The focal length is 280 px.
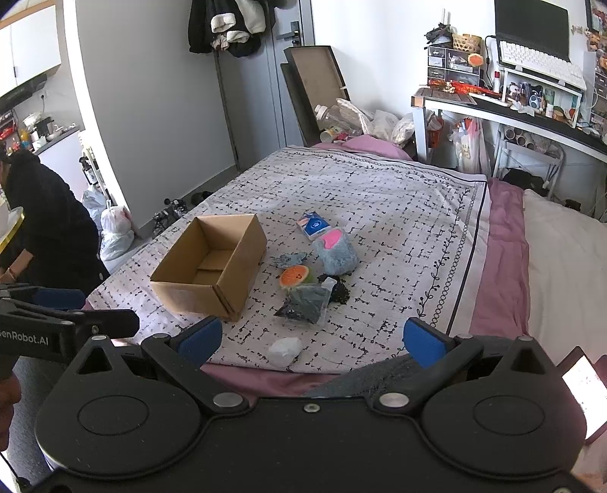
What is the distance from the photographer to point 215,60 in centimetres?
153.9

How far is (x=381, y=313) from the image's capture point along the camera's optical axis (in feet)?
1.469

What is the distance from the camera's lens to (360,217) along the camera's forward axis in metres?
0.651

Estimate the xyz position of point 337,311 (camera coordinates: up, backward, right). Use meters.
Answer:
(-0.101, -0.460, 0.042)

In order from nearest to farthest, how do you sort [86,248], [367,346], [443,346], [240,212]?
[443,346]
[367,346]
[240,212]
[86,248]

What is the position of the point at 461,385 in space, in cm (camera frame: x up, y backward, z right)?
(-3.3, -5.6, 3.6)

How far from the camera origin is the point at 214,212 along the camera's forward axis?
0.761 metres

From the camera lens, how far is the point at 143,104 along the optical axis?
1256mm

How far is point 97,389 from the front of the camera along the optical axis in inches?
1.87

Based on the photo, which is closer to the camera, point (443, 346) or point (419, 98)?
point (443, 346)

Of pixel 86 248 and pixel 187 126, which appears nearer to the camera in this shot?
pixel 86 248

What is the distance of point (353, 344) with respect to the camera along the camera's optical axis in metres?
0.406

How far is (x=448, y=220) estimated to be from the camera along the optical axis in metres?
0.619

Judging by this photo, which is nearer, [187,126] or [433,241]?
[433,241]

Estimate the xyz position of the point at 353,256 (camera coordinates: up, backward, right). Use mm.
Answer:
(-11, -488, 72)

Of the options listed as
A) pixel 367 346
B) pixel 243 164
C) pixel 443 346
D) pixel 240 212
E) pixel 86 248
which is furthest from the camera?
pixel 243 164

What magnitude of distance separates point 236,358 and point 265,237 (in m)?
0.275

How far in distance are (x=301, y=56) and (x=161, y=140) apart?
984 mm

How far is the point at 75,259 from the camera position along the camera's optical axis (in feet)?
3.032

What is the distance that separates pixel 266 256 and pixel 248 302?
0.125 m

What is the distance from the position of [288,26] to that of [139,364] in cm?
169.0

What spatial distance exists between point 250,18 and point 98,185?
1373mm

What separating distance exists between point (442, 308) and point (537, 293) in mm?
226
